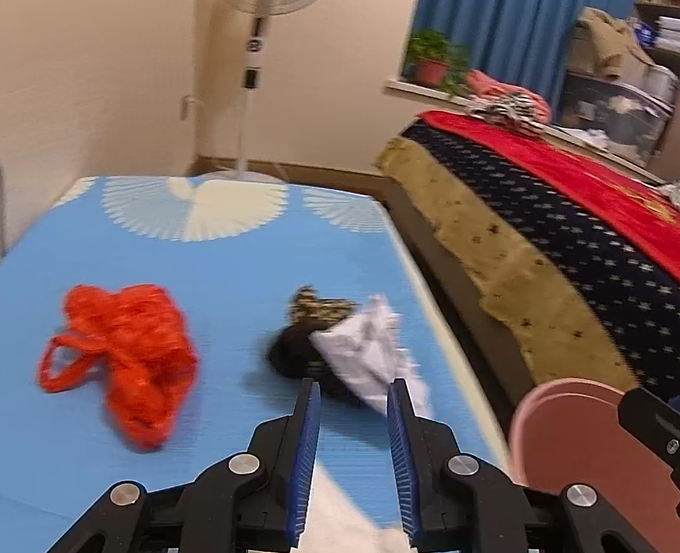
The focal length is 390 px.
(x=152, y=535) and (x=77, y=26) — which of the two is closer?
(x=152, y=535)

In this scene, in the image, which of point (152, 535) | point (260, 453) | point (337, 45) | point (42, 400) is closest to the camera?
point (152, 535)

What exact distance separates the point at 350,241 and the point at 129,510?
0.417 meters

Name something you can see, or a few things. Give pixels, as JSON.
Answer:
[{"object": "blue mat", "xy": [4, 419]}]

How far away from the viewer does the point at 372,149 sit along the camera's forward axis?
1.635 m

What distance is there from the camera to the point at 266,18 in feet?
3.596

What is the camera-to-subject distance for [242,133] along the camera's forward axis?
1.307 meters

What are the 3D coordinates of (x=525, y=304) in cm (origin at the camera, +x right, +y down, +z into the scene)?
(28.4, 4.1, 55.8)

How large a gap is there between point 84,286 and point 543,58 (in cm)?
271.3

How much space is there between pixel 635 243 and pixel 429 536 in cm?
48.3

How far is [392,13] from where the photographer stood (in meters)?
1.320

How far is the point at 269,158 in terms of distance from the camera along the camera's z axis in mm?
1560

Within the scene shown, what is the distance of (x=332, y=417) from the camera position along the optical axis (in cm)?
25.4

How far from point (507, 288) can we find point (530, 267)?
0.187 feet

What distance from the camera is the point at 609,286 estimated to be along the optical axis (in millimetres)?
405

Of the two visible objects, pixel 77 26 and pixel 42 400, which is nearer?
pixel 42 400

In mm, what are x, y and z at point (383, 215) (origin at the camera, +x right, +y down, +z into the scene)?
(57, -82, 522)

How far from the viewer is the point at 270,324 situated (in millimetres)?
326
